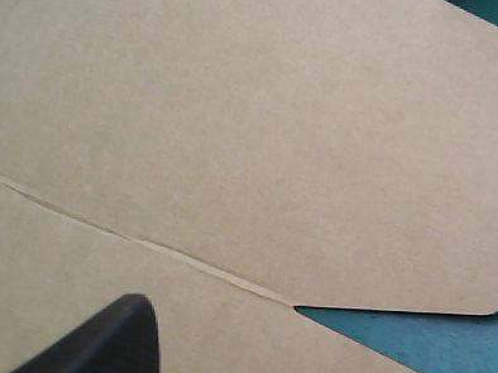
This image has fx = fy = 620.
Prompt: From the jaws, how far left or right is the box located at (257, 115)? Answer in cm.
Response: Left 4.9 centimetres.

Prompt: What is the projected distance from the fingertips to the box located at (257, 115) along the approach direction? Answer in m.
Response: 0.228 metres.

